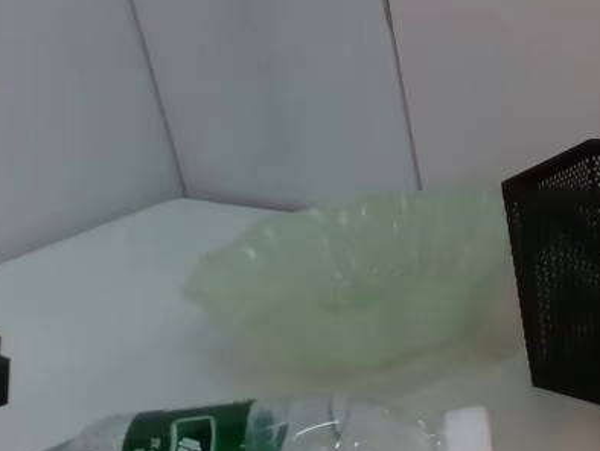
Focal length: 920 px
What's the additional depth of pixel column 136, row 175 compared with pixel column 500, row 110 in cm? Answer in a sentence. Depth difference is 38.6 centimeters.
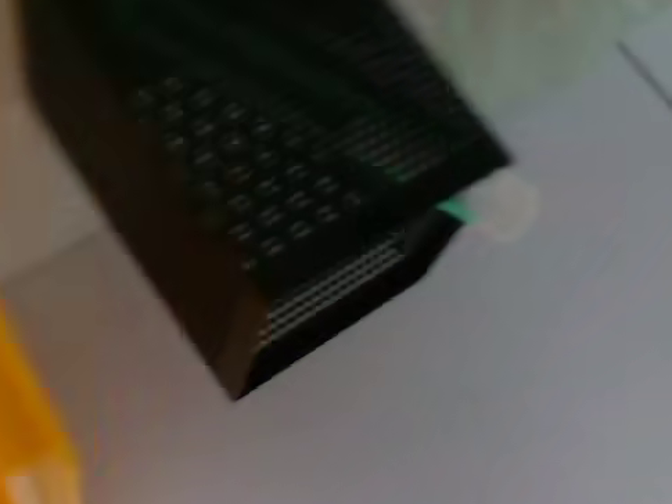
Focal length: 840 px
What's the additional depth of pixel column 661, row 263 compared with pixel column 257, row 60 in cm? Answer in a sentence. Depth difference is 20.7 centimeters.
